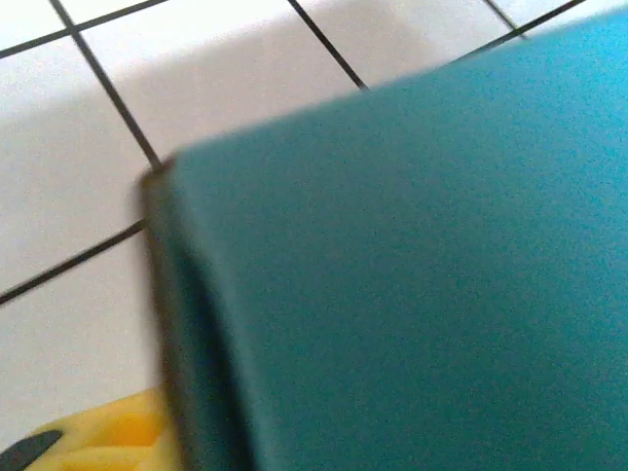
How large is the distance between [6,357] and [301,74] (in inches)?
6.38

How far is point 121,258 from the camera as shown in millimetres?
150

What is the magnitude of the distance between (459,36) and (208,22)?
0.423 ft

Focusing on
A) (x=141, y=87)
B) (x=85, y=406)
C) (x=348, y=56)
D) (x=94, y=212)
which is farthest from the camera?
(x=348, y=56)

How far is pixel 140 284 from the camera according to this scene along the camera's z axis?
148 mm

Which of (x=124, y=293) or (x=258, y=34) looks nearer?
(x=124, y=293)

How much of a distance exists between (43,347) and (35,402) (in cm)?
1.8

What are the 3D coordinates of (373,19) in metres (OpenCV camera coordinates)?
(0.031, -0.111, 0.209)

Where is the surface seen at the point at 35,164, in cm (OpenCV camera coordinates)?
(-11.0, -2.8, 15.8)

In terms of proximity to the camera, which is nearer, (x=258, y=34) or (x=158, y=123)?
(x=158, y=123)

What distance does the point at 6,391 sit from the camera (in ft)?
0.428

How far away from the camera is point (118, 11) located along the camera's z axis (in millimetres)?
188

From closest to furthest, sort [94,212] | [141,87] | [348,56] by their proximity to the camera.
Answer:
[94,212] < [141,87] < [348,56]

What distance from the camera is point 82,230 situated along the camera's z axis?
0.152 m

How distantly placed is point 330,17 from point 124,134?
0.382 ft

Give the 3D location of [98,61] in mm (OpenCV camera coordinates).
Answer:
(-95, -77, 178)

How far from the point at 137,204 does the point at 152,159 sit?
2.0 cm

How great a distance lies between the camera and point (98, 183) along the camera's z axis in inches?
6.25

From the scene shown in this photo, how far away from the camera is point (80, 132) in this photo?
0.542 feet

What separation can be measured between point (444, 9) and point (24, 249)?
22.9 centimetres

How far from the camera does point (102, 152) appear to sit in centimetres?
16.3

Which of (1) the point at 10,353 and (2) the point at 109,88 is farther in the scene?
(2) the point at 109,88

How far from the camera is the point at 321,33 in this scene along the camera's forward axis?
0.201 metres
